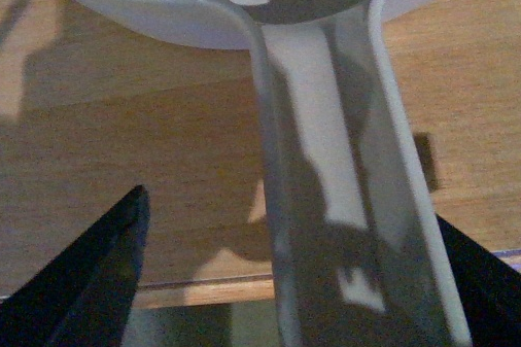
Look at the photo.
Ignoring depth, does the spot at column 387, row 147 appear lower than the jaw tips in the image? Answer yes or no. No
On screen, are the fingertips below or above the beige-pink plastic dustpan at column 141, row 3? Below
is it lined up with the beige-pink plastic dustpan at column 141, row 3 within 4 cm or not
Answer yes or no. No
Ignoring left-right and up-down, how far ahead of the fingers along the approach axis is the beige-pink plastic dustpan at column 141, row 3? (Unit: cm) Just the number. 2.6
